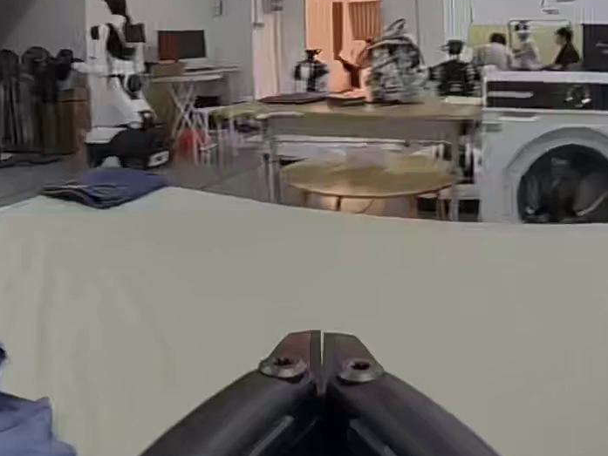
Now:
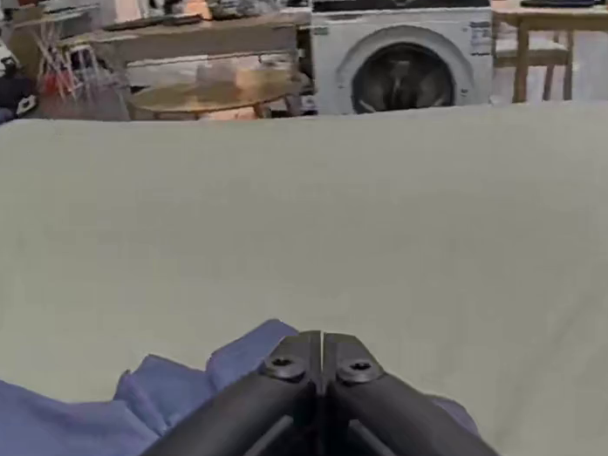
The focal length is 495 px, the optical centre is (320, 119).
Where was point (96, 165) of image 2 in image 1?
[271, 256]
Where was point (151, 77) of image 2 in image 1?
[300, 152]
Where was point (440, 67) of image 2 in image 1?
[605, 171]
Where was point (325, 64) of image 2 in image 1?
[495, 162]
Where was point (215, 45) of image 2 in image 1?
[371, 129]
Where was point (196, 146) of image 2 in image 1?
[380, 248]
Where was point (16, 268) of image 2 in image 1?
[198, 377]
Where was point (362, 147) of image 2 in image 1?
[560, 267]
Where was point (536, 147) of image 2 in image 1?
out of view
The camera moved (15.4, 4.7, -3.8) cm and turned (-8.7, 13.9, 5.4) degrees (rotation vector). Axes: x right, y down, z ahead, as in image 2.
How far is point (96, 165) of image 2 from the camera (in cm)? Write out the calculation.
Match in image 1: (271, 256)
Lens distortion: too large to triangulate
Depth ≈ 91.0 cm
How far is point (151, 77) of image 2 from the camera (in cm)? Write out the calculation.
Match in image 1: (300, 152)
Lens distortion: too large to triangulate
Depth ≈ 238.6 cm
